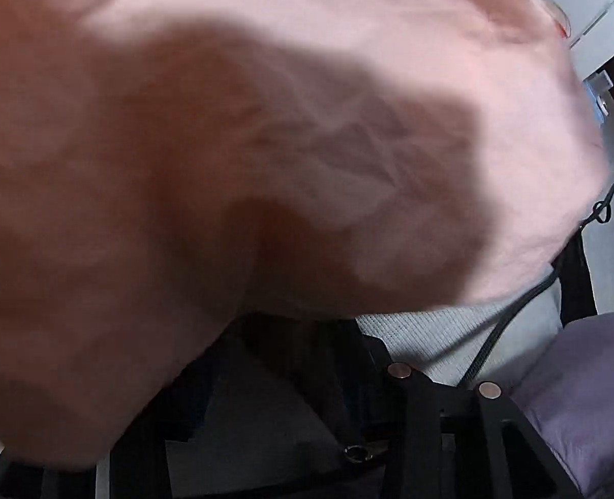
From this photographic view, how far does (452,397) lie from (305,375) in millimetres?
46

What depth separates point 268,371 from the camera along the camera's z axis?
9.3cm

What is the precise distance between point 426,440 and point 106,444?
65mm

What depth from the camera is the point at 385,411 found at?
65mm

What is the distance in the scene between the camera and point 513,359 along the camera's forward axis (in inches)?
5.08

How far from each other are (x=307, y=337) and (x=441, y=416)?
48 mm

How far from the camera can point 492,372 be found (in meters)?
0.12

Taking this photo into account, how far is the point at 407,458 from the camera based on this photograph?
0.05 m

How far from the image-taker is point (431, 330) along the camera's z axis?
113 mm

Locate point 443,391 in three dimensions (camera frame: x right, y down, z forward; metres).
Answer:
(0.036, 0.037, 0.070)

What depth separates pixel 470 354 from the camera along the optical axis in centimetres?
11.9

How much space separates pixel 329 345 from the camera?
0.09m

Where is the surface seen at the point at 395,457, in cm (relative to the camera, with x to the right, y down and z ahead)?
(1.9, 4.3, 5.2)

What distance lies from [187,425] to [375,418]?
0.140ft

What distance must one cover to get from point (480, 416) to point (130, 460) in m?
0.07

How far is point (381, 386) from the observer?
7.2 cm

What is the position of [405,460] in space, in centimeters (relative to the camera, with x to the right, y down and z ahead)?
(2.0, 4.1, 4.9)

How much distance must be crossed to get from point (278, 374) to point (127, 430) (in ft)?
0.17
